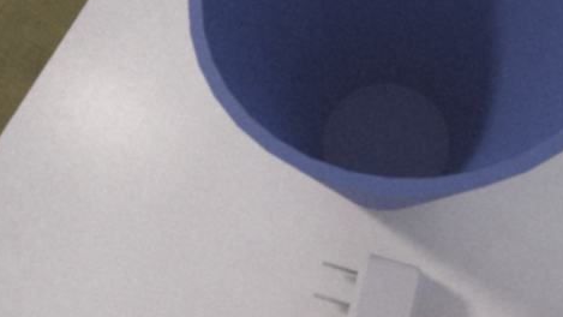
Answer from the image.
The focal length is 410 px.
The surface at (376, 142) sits 182 mm from the camera.
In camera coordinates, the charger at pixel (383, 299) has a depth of 146 mm.
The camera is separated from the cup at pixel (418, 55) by 163 mm.
